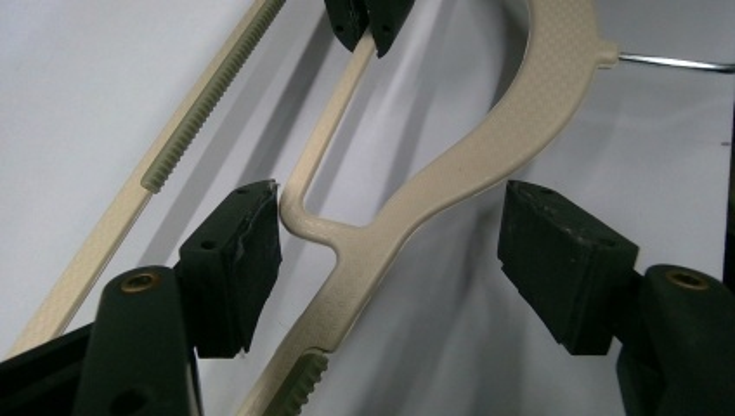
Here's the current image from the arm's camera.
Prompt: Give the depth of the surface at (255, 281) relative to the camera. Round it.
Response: 0.08 m

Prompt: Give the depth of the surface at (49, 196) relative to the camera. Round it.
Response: 0.17 m

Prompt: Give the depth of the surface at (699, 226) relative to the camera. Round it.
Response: 0.11 m

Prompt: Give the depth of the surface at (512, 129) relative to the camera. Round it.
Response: 0.10 m

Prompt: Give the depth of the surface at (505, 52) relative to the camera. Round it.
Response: 0.15 m

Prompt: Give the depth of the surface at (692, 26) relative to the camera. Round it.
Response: 0.14 m

